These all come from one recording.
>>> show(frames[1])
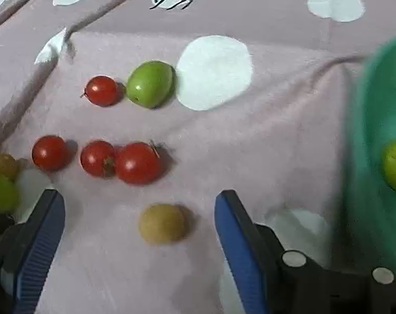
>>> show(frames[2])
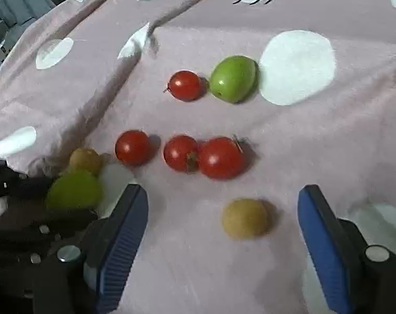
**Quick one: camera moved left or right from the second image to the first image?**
Right

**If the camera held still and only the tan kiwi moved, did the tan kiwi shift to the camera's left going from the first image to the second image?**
No

